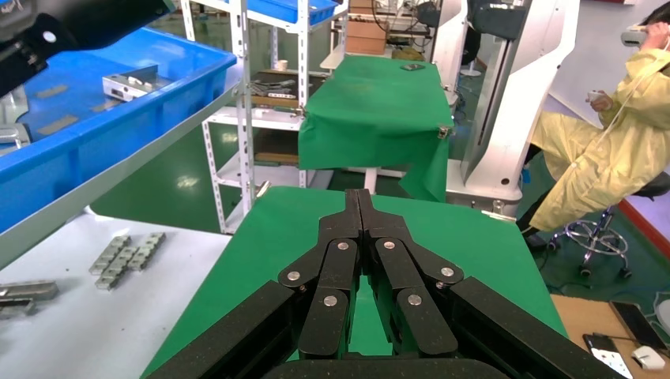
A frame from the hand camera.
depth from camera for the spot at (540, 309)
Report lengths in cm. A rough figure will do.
roughly 49 centimetres

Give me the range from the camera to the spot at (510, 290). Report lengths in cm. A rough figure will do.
roughly 52 centimetres

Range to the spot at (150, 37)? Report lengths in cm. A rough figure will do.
roughly 50 centimetres

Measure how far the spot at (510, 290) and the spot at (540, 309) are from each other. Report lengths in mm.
roughly 46 millimetres

